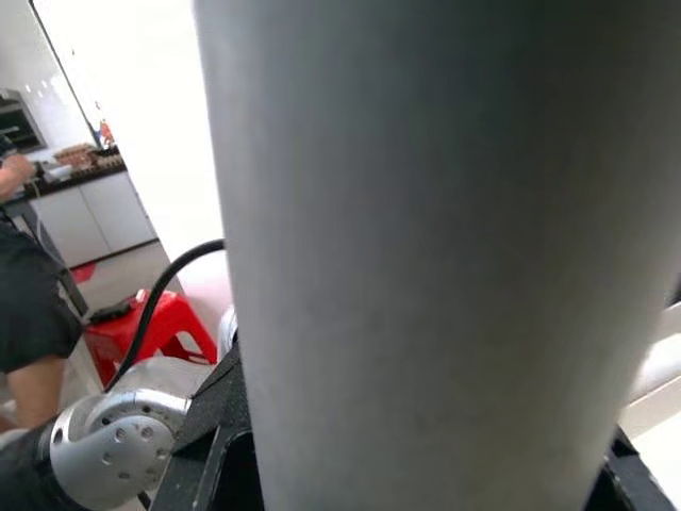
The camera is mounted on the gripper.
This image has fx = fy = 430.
Q: Order the spot at (328, 175) and the spot at (121, 465) by distance to the camera: which is closest?
A) the spot at (121, 465) B) the spot at (328, 175)
A: B
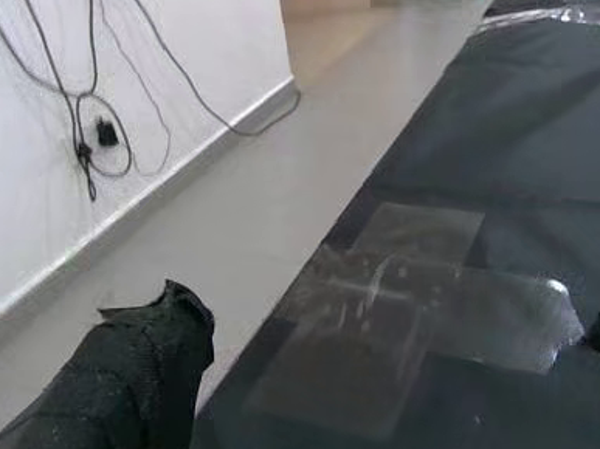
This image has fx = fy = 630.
Q: Order the spot at (307, 414) and the spot at (140, 446) by distance to the camera: which is closest?
A) the spot at (307, 414) B) the spot at (140, 446)
A: B
